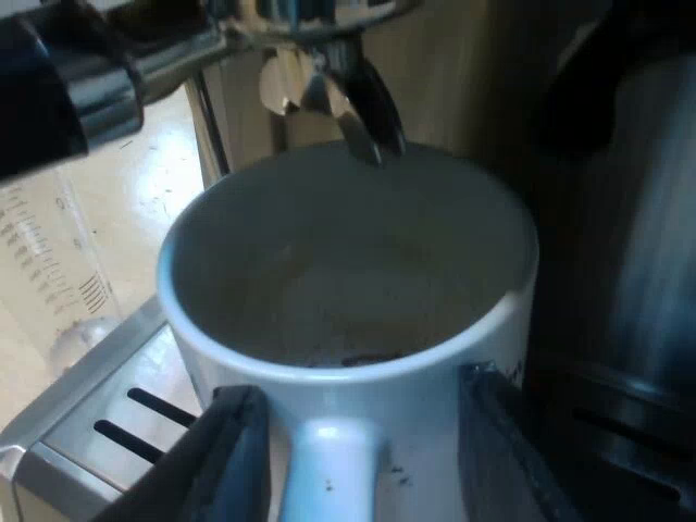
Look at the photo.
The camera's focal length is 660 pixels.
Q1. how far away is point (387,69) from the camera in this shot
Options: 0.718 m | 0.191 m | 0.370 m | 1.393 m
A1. 0.191 m

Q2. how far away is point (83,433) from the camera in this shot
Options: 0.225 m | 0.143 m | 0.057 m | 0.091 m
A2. 0.225 m

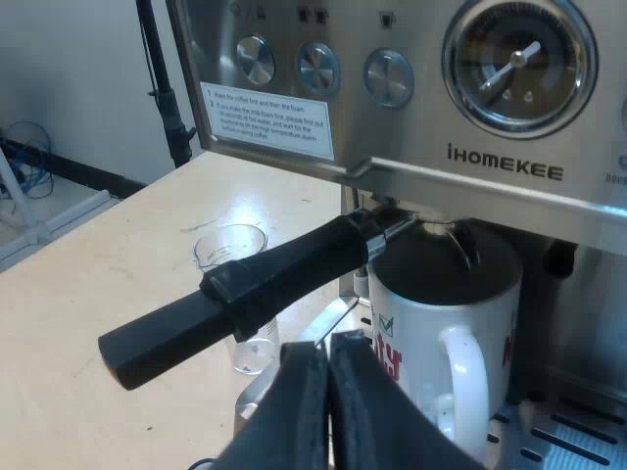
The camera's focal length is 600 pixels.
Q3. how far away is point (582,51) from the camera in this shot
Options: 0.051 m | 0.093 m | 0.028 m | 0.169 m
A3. 0.169 m

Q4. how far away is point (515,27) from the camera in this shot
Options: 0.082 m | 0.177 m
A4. 0.177 m

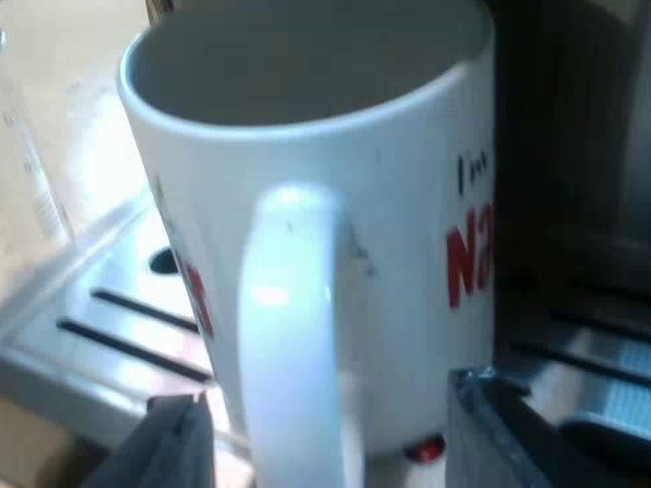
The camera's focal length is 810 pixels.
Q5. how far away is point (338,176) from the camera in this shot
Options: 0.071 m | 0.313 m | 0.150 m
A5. 0.150 m

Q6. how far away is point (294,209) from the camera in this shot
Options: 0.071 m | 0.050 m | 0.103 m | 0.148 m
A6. 0.148 m

